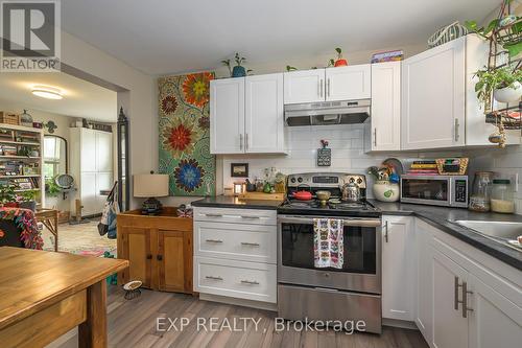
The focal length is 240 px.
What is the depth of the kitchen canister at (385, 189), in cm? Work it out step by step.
Edges: (372, 189), (399, 189)
Real size ≈ 25.7 cm
Apparent size = 399 − 372 = 27 px
Distance from the camera = focal length × real size ÷ apparent size = 240 × 25.7 ÷ 27 = 228.4 cm
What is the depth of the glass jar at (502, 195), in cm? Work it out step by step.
Edges: (502, 178), (502, 213)
Real size ≈ 25.1 cm
Apparent size = 213 − 178 = 35 px
Distance from the camera = focal length × real size ÷ apparent size = 240 × 25.1 ÷ 35 = 172.1 cm
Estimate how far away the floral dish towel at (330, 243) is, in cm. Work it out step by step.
Edges: (328, 218), (328, 268)
Real size ≈ 38.0 cm
Apparent size = 268 − 218 = 50 px
Distance from the camera = focal length × real size ÷ apparent size = 240 × 38.0 ÷ 50 = 182.4 cm
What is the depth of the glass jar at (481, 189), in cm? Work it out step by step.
Edges: (483, 171), (478, 211)
Real size ≈ 30.3 cm
Apparent size = √((483 − 478)² + (211 − 171)²) = 40 px
Distance from the camera = focal length × real size ÷ apparent size = 240 × 30.3 ÷ 40 = 181.8 cm
